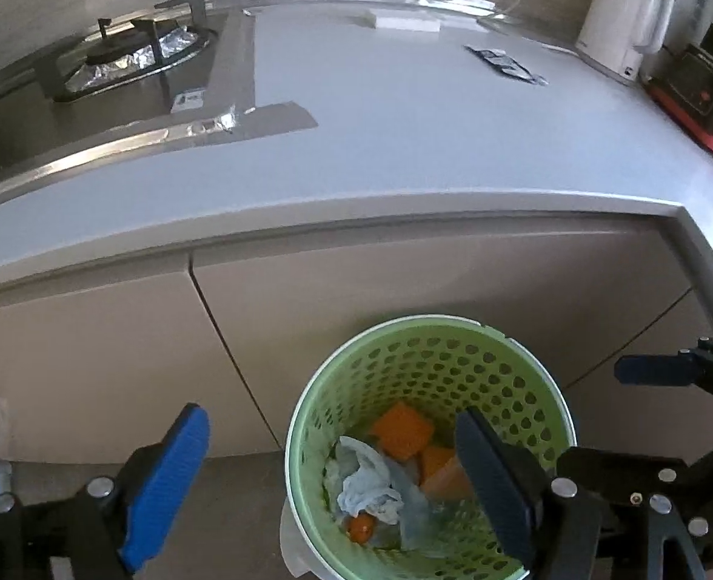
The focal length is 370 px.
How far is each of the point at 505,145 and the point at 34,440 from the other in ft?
3.108

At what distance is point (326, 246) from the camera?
258 millimetres

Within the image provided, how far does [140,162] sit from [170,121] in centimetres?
4.3

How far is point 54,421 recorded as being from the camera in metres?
0.441

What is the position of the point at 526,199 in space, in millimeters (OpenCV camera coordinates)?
(120, -65, 240)

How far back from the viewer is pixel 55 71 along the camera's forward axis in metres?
0.345

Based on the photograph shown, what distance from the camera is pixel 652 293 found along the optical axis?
13.64 inches

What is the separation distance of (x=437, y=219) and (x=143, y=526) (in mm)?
259

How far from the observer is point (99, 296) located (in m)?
0.234

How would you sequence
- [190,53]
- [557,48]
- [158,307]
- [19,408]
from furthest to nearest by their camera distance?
[557,48] > [19,408] > [190,53] > [158,307]

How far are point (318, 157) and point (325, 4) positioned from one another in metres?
0.513

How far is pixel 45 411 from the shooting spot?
0.396 m

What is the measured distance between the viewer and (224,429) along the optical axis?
588mm

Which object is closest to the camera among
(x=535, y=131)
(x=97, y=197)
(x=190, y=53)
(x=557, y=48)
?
(x=97, y=197)

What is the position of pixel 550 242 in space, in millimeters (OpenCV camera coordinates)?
(175, -45, 303)

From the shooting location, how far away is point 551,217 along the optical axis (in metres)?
0.295

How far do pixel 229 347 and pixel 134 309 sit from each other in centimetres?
10.9

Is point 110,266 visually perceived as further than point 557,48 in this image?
No

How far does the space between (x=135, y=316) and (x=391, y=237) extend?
0.701 feet

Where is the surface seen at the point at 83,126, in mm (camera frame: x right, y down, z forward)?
(-238, -153, 244)

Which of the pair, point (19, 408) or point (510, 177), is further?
point (19, 408)

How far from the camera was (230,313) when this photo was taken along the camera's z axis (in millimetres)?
297

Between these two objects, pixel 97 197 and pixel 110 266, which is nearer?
pixel 97 197
